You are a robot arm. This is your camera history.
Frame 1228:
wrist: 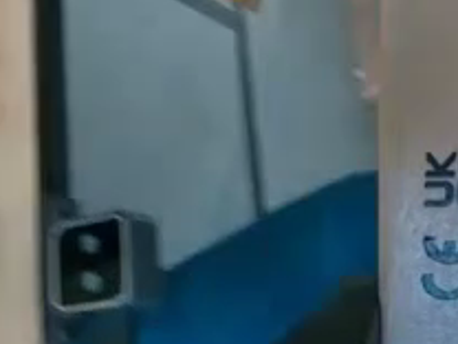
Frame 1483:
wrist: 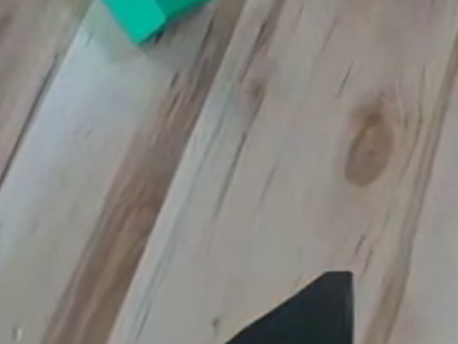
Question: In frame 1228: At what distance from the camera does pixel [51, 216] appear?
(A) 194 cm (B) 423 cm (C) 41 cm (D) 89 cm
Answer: C

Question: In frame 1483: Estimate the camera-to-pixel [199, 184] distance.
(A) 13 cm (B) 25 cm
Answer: B

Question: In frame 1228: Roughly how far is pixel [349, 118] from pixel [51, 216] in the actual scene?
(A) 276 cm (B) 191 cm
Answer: A

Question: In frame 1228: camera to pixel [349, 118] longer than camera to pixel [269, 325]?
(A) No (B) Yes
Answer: B

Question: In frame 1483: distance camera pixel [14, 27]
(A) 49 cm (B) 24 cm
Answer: B

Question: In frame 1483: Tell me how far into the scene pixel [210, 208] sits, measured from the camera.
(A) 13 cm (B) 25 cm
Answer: B

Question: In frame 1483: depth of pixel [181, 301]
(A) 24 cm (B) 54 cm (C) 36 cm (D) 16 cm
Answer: A

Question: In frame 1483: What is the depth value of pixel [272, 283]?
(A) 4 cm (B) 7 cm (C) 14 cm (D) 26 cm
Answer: D

